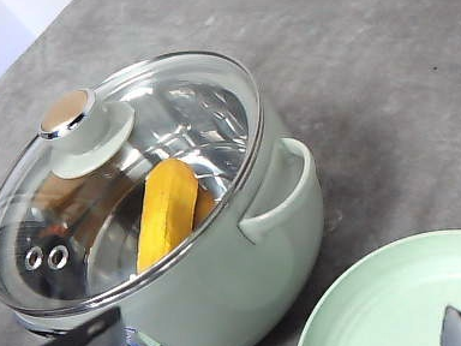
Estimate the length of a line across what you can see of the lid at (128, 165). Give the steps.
True size ≈ 23.8 cm
Endpoints: (17, 309), (216, 54)
Size in pixels = √((216 − 17)² + (309 − 54)²) = 323 px
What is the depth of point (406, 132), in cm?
49.3
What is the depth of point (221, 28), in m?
0.744
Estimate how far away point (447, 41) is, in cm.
54.0
